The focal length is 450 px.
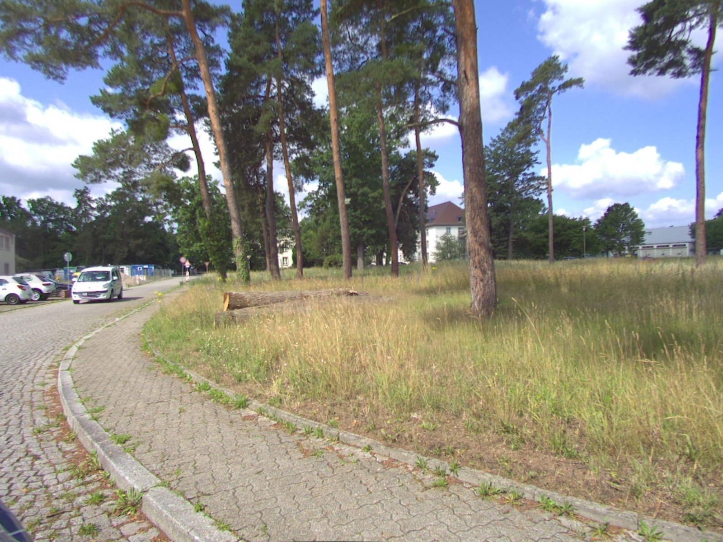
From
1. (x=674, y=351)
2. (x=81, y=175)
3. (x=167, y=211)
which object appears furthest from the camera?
(x=167, y=211)

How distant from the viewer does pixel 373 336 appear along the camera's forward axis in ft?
21.6

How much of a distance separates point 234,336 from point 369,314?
2301 millimetres

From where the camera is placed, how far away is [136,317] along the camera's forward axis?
1518cm

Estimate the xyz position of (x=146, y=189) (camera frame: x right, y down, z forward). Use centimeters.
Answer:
(-1445, -533, 2953)

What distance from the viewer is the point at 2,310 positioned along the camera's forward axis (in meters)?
21.1

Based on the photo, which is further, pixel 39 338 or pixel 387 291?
pixel 387 291

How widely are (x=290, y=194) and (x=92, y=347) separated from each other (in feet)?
75.8

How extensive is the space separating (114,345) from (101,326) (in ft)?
18.3

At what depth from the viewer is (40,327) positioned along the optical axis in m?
13.0

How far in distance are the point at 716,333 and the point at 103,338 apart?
11088 mm

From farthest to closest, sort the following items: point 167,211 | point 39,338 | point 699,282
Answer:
point 167,211, point 699,282, point 39,338

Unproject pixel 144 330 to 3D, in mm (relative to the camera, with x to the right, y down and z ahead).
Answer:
(-5317, 1426, 10786)

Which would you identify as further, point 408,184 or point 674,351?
point 408,184

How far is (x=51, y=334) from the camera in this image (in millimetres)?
11189

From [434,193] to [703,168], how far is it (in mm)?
46003

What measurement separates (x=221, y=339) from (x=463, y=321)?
3899 millimetres

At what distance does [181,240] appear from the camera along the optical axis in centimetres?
7264

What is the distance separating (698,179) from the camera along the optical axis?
26.9 meters

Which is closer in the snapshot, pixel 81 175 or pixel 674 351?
pixel 674 351

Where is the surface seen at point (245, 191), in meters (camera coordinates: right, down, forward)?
(-9.35, -6.23, 35.62)

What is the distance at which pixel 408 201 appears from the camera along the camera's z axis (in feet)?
237

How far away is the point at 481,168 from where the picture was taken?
27.7 ft
